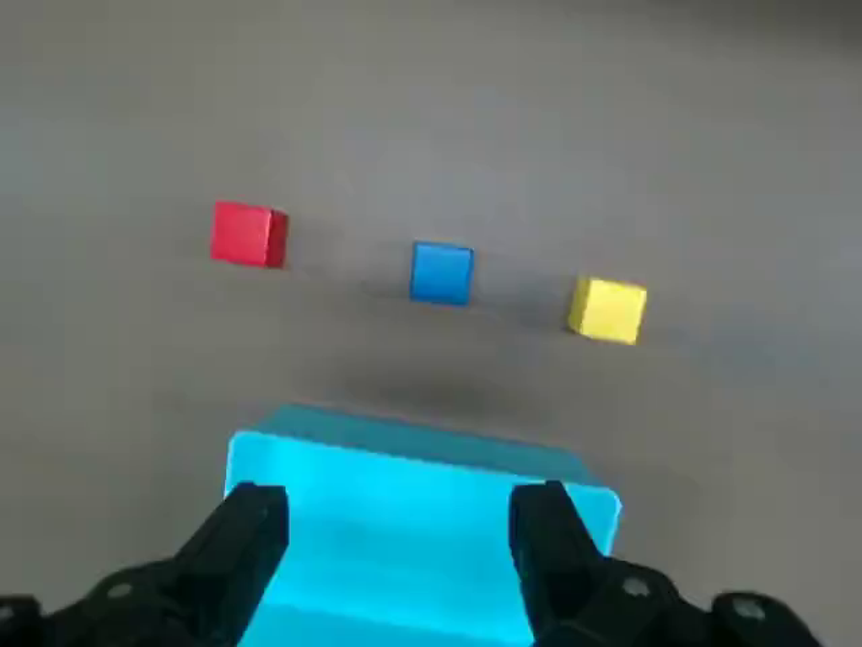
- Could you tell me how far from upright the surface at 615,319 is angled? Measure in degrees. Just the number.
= 87
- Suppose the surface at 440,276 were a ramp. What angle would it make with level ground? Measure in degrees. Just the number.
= 5
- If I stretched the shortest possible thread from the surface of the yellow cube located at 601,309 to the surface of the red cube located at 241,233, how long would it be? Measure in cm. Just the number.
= 26.2
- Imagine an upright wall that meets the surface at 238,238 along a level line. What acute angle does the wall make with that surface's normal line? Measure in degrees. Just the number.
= 7
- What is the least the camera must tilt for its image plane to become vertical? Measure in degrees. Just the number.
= 83
